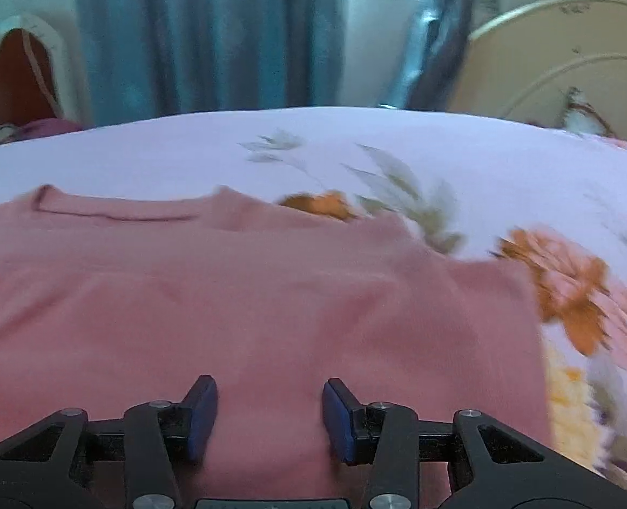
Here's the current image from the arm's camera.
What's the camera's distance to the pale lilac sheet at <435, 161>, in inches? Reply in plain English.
The distance from the camera to the pale lilac sheet at <435, 161> is 12.7 in.
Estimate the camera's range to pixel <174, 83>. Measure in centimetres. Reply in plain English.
Pixel <174, 83> lies at roughly 113.3 cm from the camera.
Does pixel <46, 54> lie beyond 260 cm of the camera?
no
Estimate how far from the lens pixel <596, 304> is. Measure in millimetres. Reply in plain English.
Pixel <596, 304> sits 207 mm from the camera.
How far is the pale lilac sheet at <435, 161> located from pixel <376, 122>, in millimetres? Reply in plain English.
The actual distance between the pale lilac sheet at <435, 161> and pixel <376, 122> is close to 94 mm.
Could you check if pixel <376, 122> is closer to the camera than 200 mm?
no
